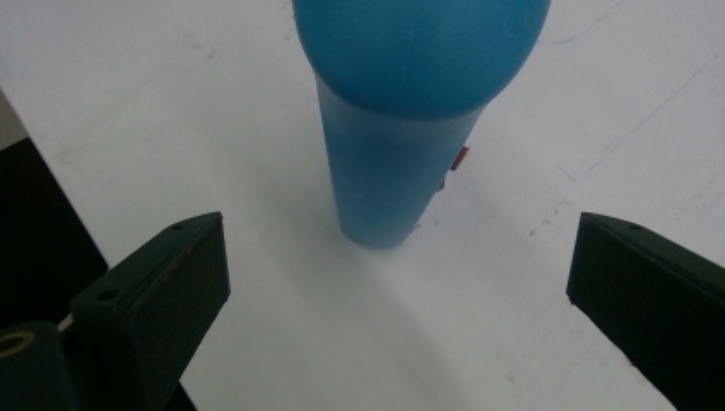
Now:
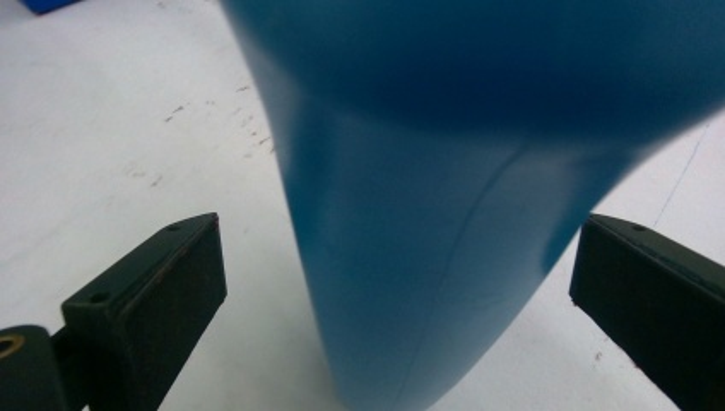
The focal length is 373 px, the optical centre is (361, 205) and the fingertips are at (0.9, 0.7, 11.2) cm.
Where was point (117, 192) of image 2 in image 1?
[180, 60]
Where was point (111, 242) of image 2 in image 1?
[180, 103]
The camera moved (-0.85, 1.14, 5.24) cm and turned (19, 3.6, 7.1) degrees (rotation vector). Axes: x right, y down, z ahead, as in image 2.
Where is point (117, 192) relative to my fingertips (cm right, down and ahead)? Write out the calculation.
Same point in image 1: (180, 60)
Lens distortion: small
With the camera's turn undone = (180, 60) rotated by (-19, -3.6, -7.1) degrees = (153, 211)
Shift in x = 153 - 117 = 36 px
Pixels from centre = 153 - 361 = -208 px
Depth = (focal length * move right - pixels from centre * move ahead) / shift = (373 * (-0.85) - (-208) * 5.24) / 36 = (-317.05 - (-1089.92)) / 36 = 772.87 / 36 = 21.5 cm
Right of the camera ≈ -14.3 cm
Down from the camera ≈ -0.7 cm
From the fingertips = (right, down, depth) - fingertips = (-14.3, -0.7, 21.5) - (0.9, 0.7, 11.2) = (-15.2, -1.4, 10.3) cm
Between the fingers? no
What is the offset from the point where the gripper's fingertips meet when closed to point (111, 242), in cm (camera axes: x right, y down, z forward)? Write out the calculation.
Same point in image 1: (180, 103)
Lens distortion: small
With the camera's turn undone = (180, 103) rotated by (-19, -3.6, -7.1) degrees = (151, 252)
Shift in x = 151 - 111 = 40 px
Pixels from centre = 151 - 361 = -210 px
Depth = (focal length * move right - pixels from centre * move ahead) / shift = (373 * (-0.85) - (-210) * 5.24) / 40 = (-317.05 - (-1100.4)) / 40 = 783.35 / 40 = 19.6 cm
Right of the camera ≈ -13.3 cm
Down from the camera ≈ 2.0 cm
From the fingertips = (right, down, depth) - fingertips = (-13.3, 2.0, 19.6) - (0.9, 0.7, 11.2) = (-14.2, 1.3, 8.4) cm
Between the fingers? no
